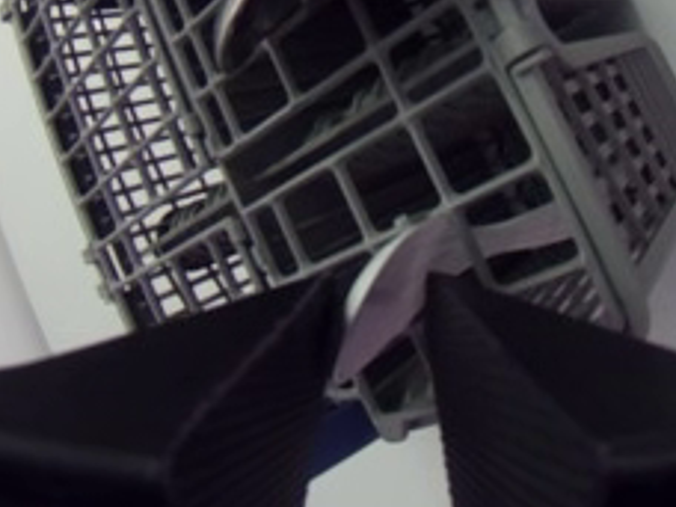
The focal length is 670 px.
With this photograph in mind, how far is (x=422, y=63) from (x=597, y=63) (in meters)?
0.050

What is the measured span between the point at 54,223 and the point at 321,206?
393mm

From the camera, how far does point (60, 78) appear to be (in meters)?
0.189

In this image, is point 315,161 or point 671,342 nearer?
point 315,161

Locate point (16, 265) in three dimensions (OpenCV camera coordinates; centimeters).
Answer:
(-28.3, 2.1, 54.8)

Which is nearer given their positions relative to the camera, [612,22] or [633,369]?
[633,369]

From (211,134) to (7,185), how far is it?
44.8 centimetres

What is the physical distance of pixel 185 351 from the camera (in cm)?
7.3

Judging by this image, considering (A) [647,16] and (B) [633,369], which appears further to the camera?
(A) [647,16]

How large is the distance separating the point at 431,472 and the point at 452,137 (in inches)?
9.10

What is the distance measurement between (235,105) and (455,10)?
2.20 inches

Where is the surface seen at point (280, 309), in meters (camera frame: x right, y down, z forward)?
(-0.008, 0.008, 0.091)

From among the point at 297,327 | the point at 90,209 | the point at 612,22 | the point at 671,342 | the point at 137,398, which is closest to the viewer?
the point at 137,398

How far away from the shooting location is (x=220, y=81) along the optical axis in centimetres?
13.9

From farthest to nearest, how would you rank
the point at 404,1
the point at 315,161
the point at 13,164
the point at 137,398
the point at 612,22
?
1. the point at 13,164
2. the point at 612,22
3. the point at 315,161
4. the point at 404,1
5. the point at 137,398

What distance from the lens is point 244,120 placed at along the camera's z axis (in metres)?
0.141

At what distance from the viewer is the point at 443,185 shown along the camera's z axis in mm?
114

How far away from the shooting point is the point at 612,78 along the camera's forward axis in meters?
0.141

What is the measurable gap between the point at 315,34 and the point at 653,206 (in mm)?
80

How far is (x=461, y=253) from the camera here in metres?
0.116

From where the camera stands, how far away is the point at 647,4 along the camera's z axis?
0.185m

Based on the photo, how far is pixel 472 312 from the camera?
0.088 metres

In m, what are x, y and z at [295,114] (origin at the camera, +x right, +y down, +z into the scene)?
(-0.009, -0.027, 0.131)
